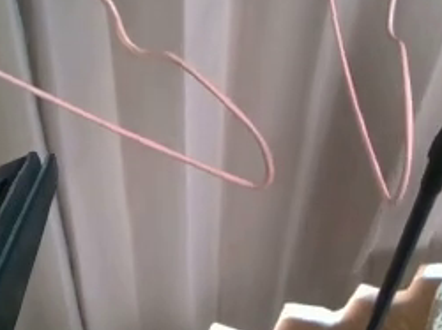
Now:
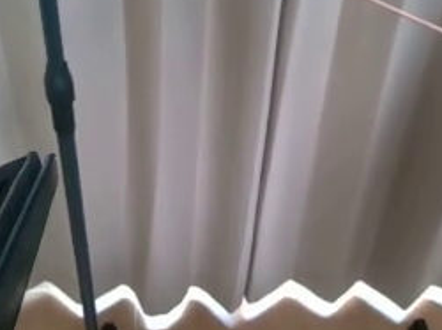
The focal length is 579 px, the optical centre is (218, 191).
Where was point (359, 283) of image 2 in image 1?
[214, 324]
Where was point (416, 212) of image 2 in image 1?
[256, 255]
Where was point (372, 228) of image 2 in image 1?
[214, 280]
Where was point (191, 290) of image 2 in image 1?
out of view
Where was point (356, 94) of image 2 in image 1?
[155, 158]
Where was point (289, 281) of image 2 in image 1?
out of view
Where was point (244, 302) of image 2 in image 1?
out of view
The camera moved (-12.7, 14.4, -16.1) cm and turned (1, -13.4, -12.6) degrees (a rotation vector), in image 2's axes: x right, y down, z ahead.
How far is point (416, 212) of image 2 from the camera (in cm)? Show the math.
Match in image 1: (256, 255)
Lens distortion: small
With the camera's turn undone = (256, 255) rotated by (-1, 13.4, 12.6) degrees = (379, 290)
Parallax in y = 290 - 212 = 78 px
Pixels from centre = 290 - 191 = 99 px
Depth = (focal length * move down - pixels from centre * move ahead) / parallax = (579 * 14.4 - 99 * (-16.1)) / 78 = (8337.6 - (-1593.9)) / 78 = 9931.5 / 78 = 127.3 cm
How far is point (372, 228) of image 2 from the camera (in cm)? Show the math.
Match in image 1: (214, 280)
Lens distortion: small
With the camera's turn undone = (214, 280) rotated by (-1, 13.4, 12.6) degrees = (329, 304)
Parallax in y = 304 - 228 = 76 px
Pixels from centre = 304 - 191 = 113 px
Depth = (focal length * move down - pixels from centre * move ahead) / parallax = (579 * 14.4 - 113 * (-16.1)) / 76 = (8337.6 - (-1819.3)) / 76 = 10156.9 / 76 = 133.6 cm
